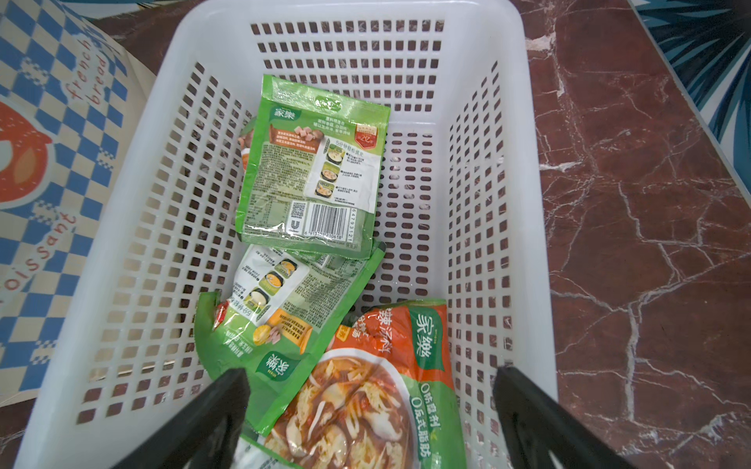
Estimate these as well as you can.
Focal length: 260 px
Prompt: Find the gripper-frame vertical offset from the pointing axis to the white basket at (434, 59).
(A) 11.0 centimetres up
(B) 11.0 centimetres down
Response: A

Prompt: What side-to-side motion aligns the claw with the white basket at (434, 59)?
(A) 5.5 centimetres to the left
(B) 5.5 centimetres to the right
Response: B

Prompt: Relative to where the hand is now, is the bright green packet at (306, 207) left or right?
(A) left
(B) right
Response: A

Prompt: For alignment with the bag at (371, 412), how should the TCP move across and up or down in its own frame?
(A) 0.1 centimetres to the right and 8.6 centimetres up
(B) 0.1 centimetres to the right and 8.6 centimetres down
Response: B

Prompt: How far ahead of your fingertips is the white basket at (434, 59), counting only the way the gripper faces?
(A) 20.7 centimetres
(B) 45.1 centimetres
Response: A

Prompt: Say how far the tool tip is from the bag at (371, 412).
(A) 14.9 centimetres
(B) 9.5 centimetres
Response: B

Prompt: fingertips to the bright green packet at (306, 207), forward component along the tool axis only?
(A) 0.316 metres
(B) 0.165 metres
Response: B

